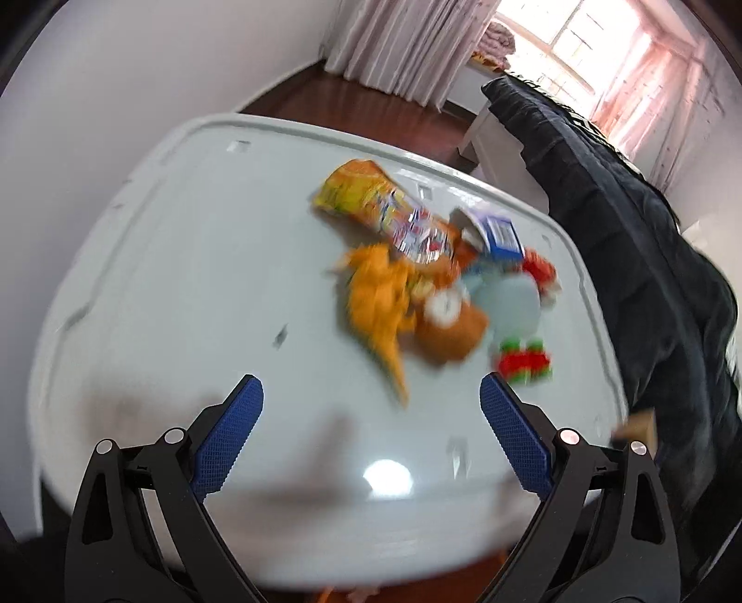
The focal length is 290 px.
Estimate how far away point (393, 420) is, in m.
0.180
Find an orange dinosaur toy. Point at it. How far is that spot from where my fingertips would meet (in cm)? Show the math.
Where the fingertips would meet: at (373, 376), depth ≈ 13.1 cm
Orange dinosaur toy: at (377, 290), depth ≈ 19.3 cm
Forward = object depth - fingertip depth = 19.3 - 13.1 = 6.2 cm
Right of the fingertips ≈ 0.3 cm
Down from the fingertips ≈ -4.3 cm
Distance = √(forward² + right² + down²) = √(6.2² + 0.3² + (-4.3)²) = 7.6 cm
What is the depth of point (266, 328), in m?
0.183
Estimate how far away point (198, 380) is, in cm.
14.8
